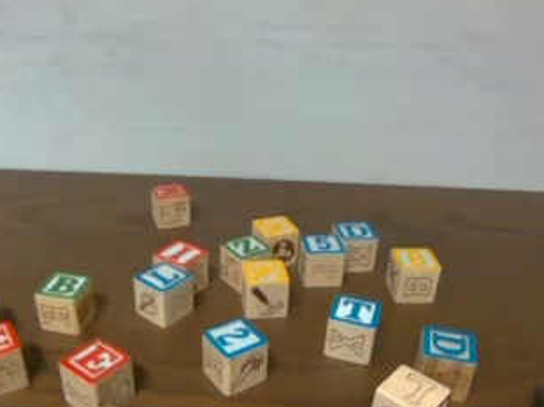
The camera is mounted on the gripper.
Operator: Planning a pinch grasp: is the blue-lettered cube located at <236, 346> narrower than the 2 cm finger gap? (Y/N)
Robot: N
